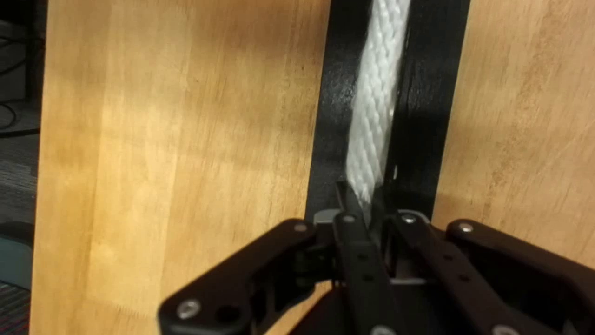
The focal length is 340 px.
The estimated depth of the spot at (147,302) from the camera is 30.4 centimetres.
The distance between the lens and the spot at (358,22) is 17.5 centimetres.
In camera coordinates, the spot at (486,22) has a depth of 21.1 centimetres.
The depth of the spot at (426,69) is 17.0 centimetres.
